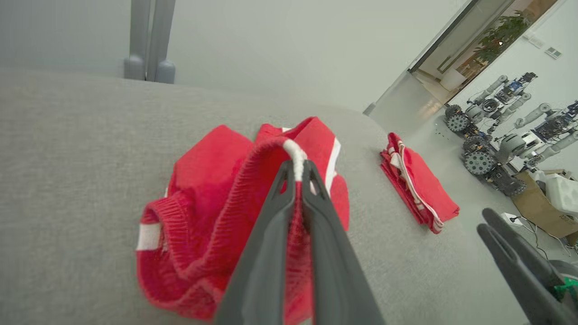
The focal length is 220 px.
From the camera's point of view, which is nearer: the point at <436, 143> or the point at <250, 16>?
The point at <250, 16>.
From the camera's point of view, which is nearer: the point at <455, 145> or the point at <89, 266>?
The point at <89, 266>.
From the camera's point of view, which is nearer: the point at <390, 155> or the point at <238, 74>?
The point at <390, 155>.
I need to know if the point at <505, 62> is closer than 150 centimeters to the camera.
No.
